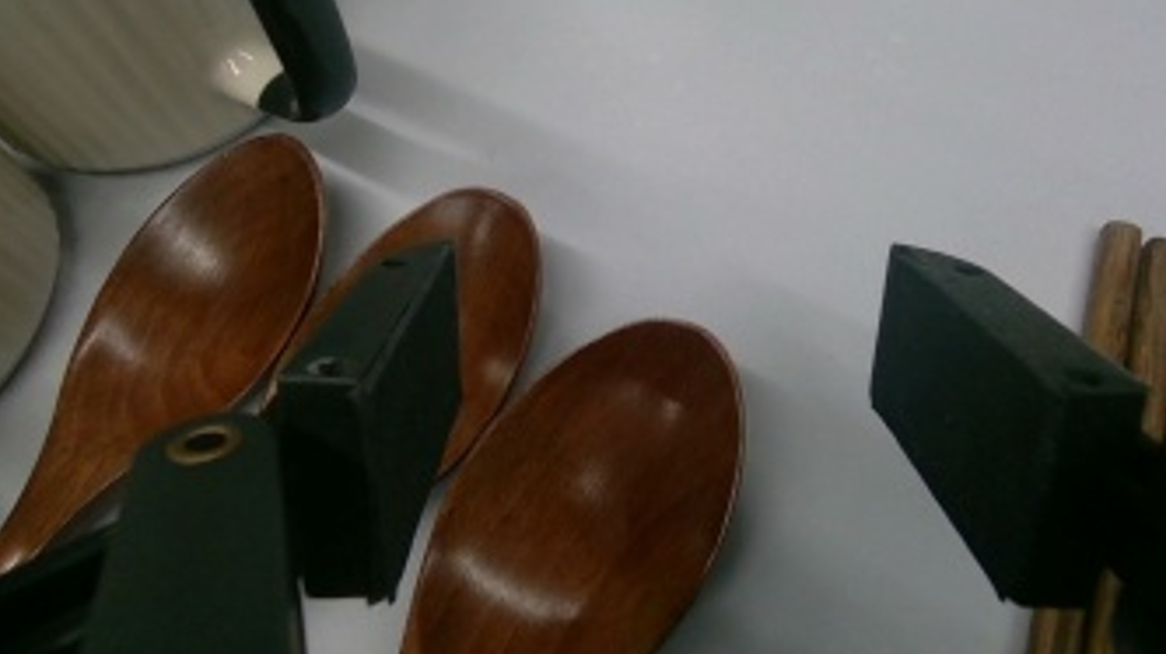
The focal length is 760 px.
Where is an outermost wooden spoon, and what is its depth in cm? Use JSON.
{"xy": [204, 292], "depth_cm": 15.1}
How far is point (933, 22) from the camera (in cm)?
18.9
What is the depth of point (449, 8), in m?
0.202
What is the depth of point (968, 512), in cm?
7.5
